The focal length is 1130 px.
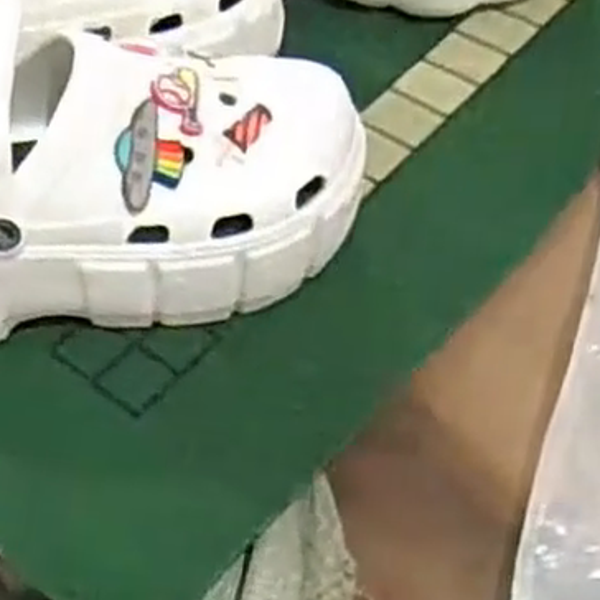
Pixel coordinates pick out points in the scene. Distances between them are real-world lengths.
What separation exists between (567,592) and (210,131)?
0.241 meters

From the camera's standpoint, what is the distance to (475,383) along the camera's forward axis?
52.4 centimetres

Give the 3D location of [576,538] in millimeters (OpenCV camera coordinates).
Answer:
(112, 97, 466)

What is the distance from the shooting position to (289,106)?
0.505 metres

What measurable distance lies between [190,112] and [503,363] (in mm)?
183

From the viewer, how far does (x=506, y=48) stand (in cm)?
63.5

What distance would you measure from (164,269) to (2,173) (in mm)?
81

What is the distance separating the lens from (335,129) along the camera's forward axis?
516mm

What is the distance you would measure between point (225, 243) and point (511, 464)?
15.8cm

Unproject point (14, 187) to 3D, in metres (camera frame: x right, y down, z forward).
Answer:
(-0.119, -0.047, 0.464)

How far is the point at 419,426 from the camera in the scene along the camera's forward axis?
514 millimetres

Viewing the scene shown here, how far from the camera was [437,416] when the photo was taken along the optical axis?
0.516 meters

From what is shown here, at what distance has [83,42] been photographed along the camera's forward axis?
1.568ft

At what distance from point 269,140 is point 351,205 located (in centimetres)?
5.6

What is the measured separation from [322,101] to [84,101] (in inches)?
4.31

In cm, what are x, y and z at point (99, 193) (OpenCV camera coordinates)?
(-8.5, -4.5, 47.5)

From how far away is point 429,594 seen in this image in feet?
1.553

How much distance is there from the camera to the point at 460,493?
1.624 ft
